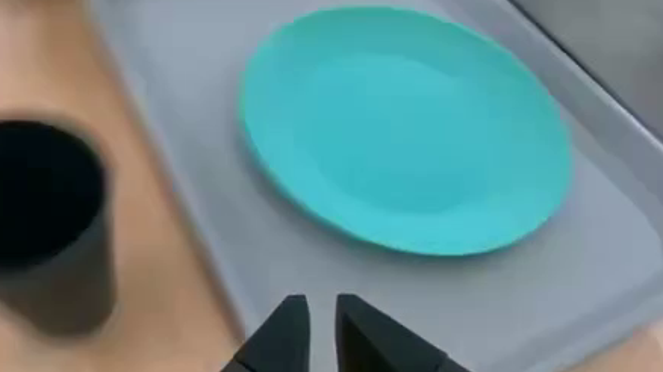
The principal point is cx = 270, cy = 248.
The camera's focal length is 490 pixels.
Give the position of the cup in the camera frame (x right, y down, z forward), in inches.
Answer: (-5.2, -0.9, 9.6)
